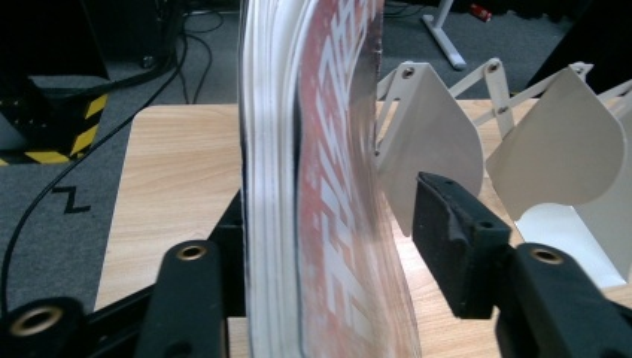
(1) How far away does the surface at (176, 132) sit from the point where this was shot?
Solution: Approx. 364 millimetres.
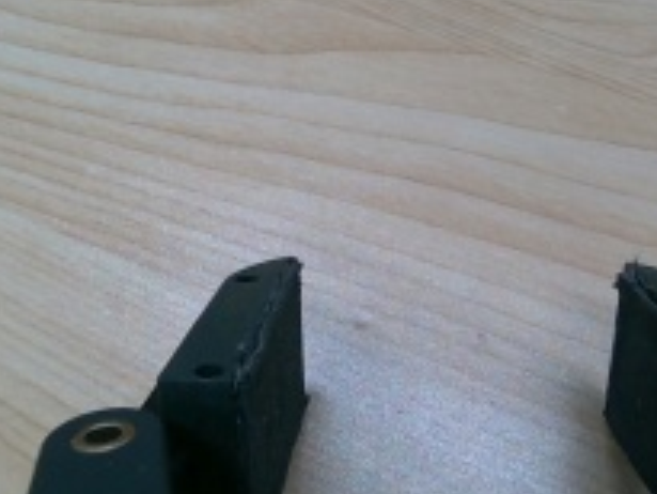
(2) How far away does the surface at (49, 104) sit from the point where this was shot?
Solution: Approx. 158 millimetres.
